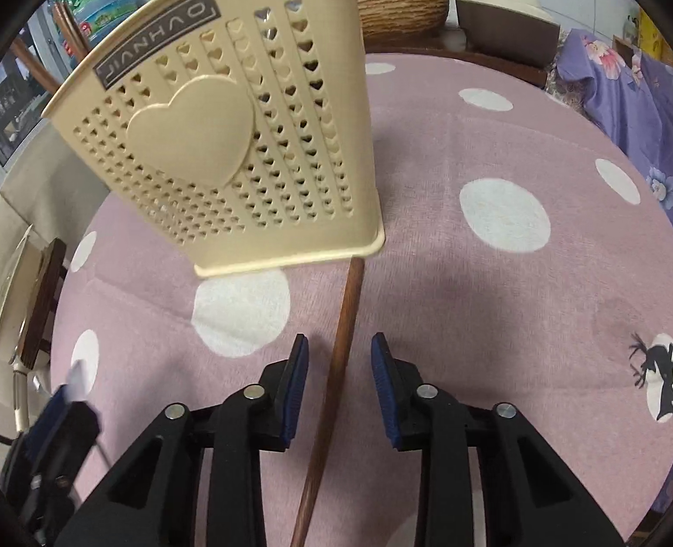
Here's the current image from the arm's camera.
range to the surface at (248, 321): 14.7 cm
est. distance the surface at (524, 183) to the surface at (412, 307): 13.9 cm
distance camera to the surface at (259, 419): 6.7 cm
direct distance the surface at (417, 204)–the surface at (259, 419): 15.3 cm
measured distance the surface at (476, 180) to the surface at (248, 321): 18.2 cm
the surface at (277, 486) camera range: 9.8 cm
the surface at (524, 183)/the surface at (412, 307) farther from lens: the surface at (524, 183)
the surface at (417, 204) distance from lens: 16.7 cm
